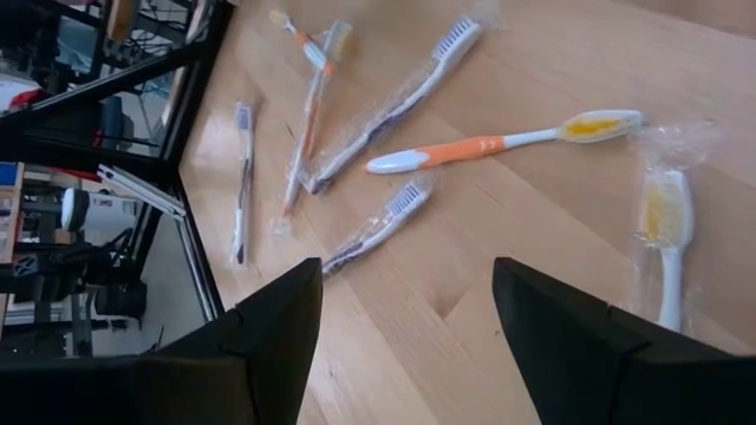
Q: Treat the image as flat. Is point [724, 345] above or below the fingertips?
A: Point [724, 345] appears below the fingertips in the image.
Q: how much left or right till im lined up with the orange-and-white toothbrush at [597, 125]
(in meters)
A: 0.087 m to the right, roughly.
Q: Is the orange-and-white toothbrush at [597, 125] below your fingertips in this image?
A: No.
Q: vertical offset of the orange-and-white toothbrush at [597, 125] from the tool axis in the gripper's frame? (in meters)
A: It's 0.032 m up in the gripper's frame.
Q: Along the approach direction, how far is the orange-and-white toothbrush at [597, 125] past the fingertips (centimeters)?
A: 7.5 cm forward.
